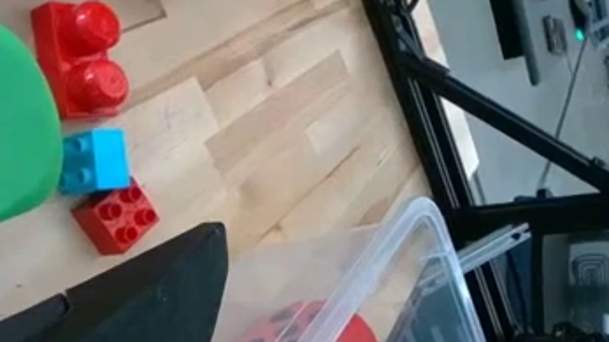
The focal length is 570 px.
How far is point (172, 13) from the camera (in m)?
0.393
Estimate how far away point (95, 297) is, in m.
0.074
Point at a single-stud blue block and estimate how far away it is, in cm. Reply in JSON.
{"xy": [97, 171], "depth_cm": 29.1}
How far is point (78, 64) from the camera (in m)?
0.302
